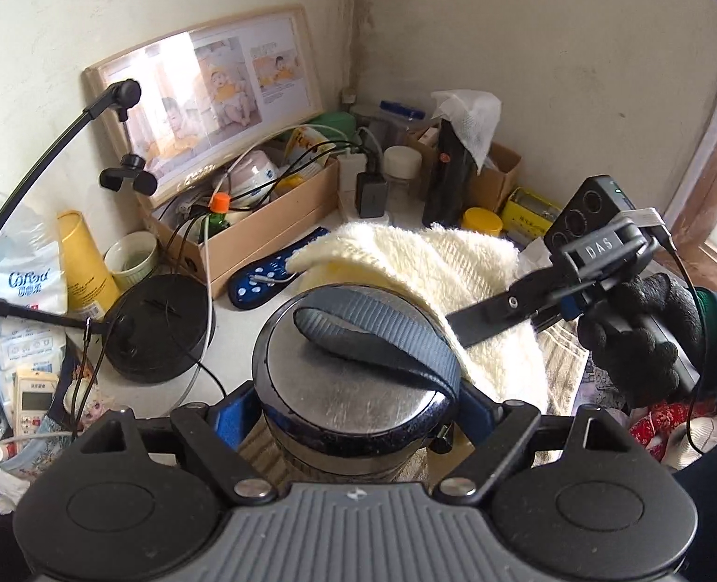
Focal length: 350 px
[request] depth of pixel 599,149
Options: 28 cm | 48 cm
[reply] 48 cm
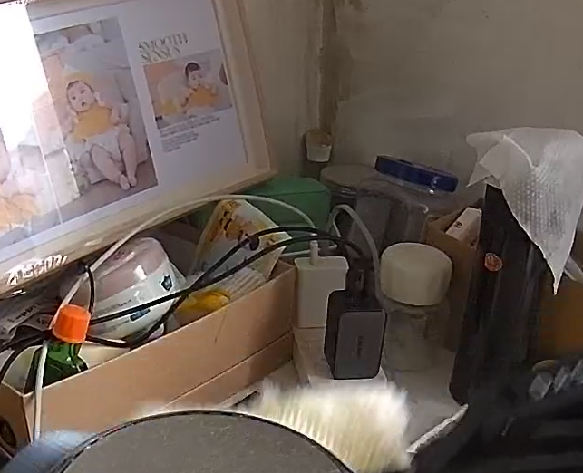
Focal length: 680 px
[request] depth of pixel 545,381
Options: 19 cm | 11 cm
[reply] 19 cm
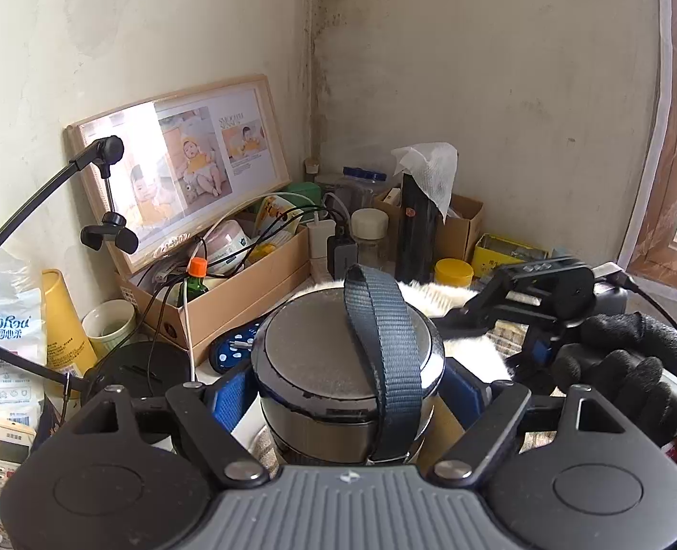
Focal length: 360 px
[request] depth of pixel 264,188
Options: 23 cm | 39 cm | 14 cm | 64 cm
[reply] 64 cm
